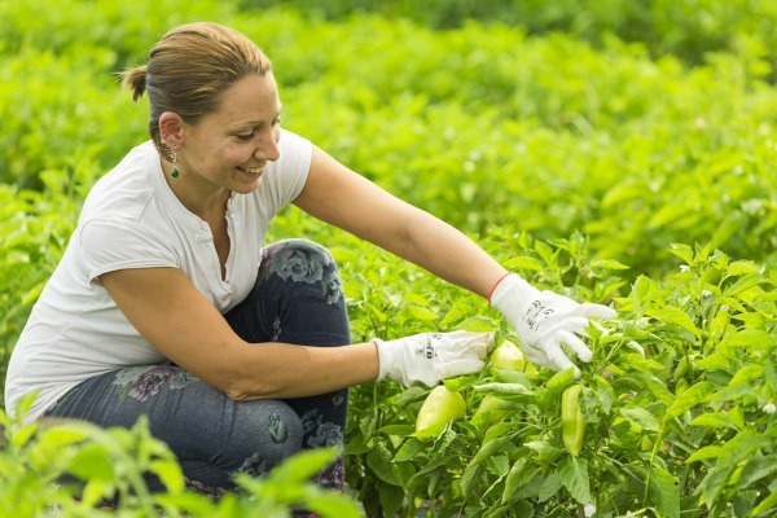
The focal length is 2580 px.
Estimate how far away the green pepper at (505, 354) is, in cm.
518.8
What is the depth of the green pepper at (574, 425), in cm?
459.1
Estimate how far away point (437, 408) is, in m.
5.024
